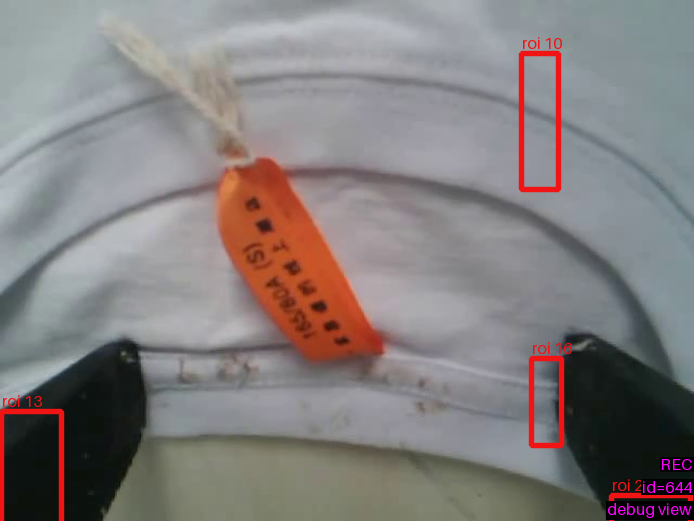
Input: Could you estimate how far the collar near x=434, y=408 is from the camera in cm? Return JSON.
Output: {"result_cm": 12.4}
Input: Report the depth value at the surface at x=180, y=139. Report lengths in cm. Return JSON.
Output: {"result_cm": 9.8}
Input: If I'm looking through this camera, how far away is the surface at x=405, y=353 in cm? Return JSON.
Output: {"result_cm": 11.8}
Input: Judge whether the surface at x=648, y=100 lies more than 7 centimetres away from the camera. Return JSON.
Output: {"result": true}
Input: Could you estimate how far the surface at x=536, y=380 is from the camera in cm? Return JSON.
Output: {"result_cm": 12.1}
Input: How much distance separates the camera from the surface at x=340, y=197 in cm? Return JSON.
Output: {"result_cm": 10.4}
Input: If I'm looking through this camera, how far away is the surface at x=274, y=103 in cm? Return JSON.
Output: {"result_cm": 9.5}
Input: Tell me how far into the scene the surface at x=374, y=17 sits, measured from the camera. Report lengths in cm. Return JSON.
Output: {"result_cm": 9.1}
